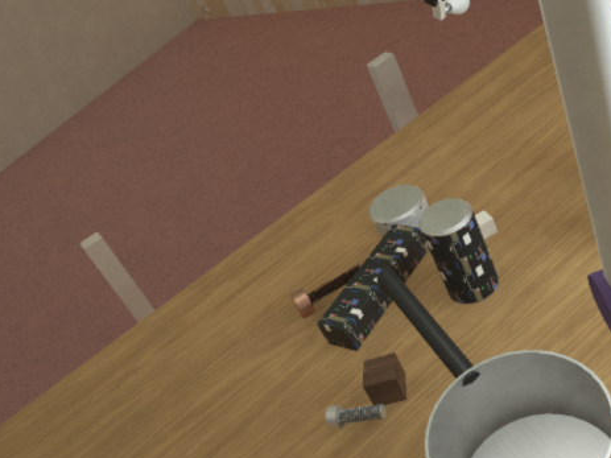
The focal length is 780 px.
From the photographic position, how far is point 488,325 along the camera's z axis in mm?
912

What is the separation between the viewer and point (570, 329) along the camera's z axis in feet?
2.804

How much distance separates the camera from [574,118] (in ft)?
1.548

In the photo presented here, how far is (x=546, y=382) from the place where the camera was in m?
0.752

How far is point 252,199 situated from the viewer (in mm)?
2833

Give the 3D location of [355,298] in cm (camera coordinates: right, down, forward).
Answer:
(6.4, 8.8, 98.8)

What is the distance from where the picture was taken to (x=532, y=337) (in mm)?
870

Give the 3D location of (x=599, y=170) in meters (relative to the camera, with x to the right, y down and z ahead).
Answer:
(0.193, -0.037, 0.492)

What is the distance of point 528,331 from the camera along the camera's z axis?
87.8 centimetres

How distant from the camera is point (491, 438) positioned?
0.791m

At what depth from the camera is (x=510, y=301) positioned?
926 mm
